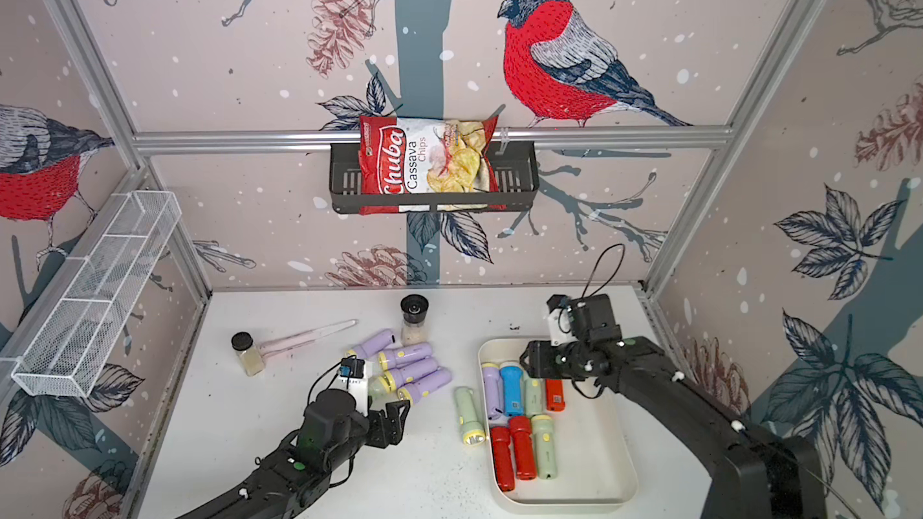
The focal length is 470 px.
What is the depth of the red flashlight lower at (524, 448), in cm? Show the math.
Endpoints: (520, 416), (527, 480)
Actual size ≈ 12.3 cm
Size in pixels = √((527 − 520)² + (480 − 416)²) = 64 px
Depth = focal length × actual size / size in pixels = 470 × 12.3 / 64 = 90.3 cm
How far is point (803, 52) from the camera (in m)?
0.81
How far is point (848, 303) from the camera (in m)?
0.71
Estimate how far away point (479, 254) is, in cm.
121.2
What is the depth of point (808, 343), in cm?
78.2
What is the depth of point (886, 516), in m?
0.66
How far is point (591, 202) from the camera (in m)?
1.09
